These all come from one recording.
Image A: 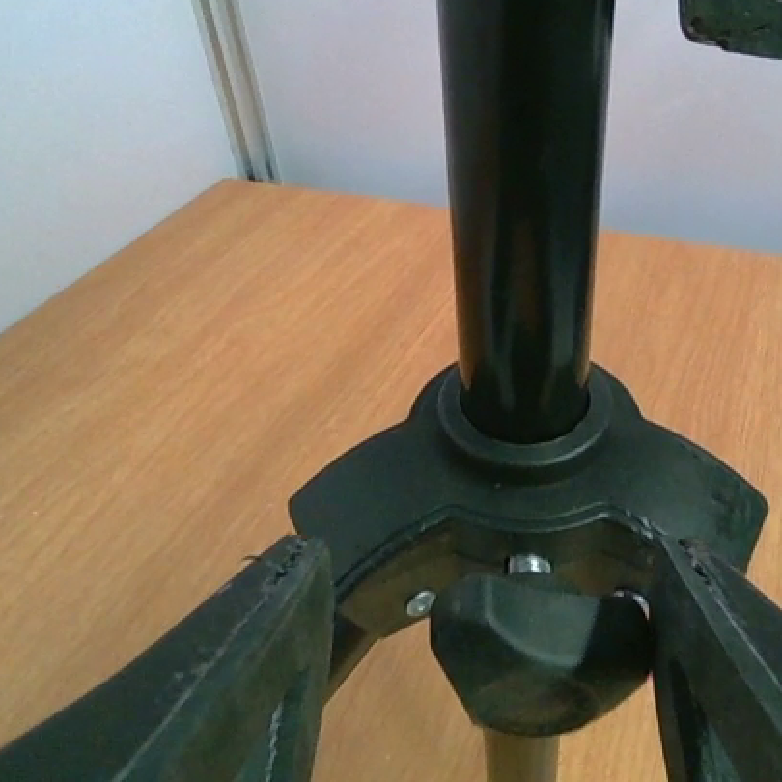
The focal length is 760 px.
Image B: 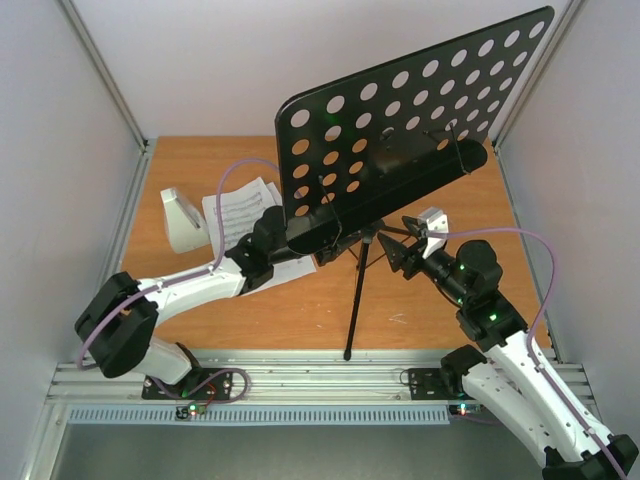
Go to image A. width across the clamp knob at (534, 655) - 1.0 in
